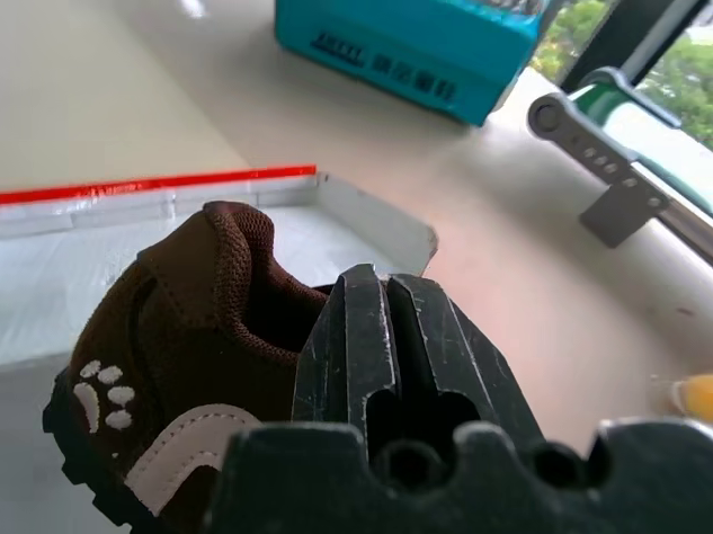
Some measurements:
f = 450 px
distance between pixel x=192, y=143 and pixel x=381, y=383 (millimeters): 257
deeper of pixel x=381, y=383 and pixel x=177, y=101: pixel x=177, y=101
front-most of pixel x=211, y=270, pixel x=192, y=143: pixel x=211, y=270
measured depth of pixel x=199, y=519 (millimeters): 110
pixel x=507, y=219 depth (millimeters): 313
